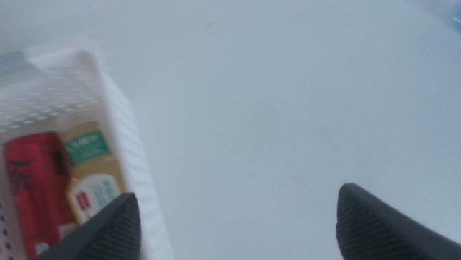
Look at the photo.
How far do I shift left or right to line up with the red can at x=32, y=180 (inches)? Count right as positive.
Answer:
-7.6
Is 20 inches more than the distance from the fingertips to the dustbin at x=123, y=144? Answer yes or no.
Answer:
yes
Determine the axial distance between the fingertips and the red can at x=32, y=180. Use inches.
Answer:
6.9
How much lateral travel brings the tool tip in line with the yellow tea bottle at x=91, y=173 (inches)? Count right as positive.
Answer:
-5.3
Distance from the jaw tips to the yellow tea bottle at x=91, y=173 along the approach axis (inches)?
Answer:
6.8
